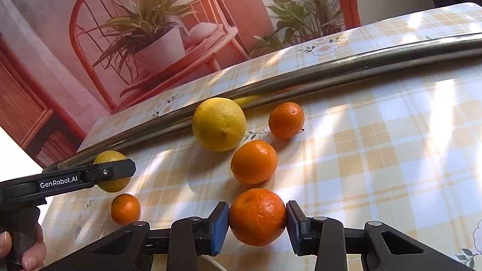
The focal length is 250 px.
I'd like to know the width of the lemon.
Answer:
55mm
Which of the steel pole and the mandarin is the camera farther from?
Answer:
the steel pole
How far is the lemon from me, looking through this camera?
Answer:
233mm
